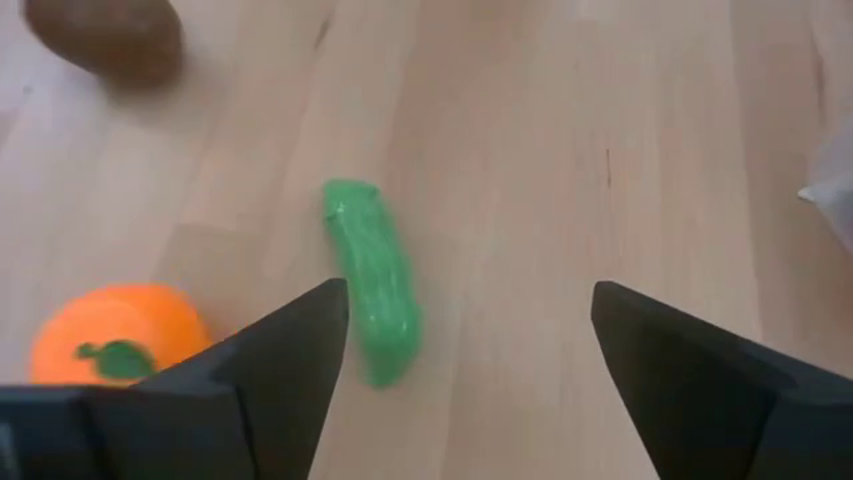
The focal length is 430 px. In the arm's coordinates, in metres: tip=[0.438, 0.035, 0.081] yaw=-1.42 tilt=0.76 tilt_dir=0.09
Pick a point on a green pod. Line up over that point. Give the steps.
Green pod: at (375, 262)
Spot straight below the gripper: (437, 354)
Offset right in the image ≈ -0.027 m
Offset up in the image ≈ 0.033 m
Image right, in the arm's axes = (cos(yaw), sin(yaw)) = (cos(-1.42), sin(-1.42)) = (0.150, -0.989)
Image up, in the arm's axes = (-sin(yaw), cos(yaw)) = (0.989, 0.150)
Move = offset right × image right + offset up × image up = -0.027 × (0.150, -0.989) + 0.033 × (0.989, 0.150) = (0.029, 0.032) m
Goal = tip + move = (0.438, 0.035) + (0.029, 0.032) = (0.467, 0.067) m
Length of the move = √(0.029² + 0.032²) = 0.043 m
Lined up before the move (within 0.02 m)? 0.043 ≥ 0.02, so no
